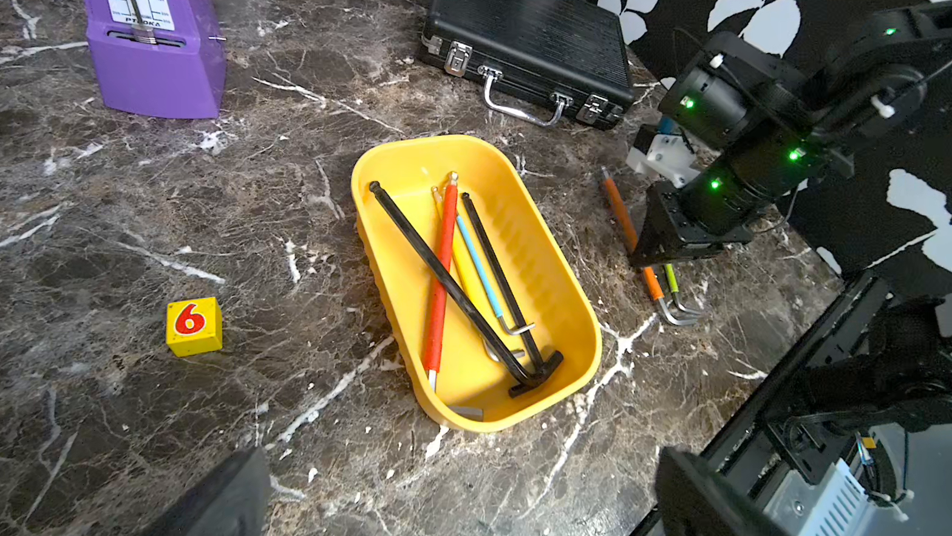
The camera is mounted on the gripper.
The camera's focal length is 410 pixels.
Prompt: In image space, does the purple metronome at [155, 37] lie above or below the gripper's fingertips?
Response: above

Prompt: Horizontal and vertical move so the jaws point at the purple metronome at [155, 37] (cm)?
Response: 26.8 cm to the left, 7.3 cm up

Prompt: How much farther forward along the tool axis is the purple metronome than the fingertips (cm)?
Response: 32.2 cm

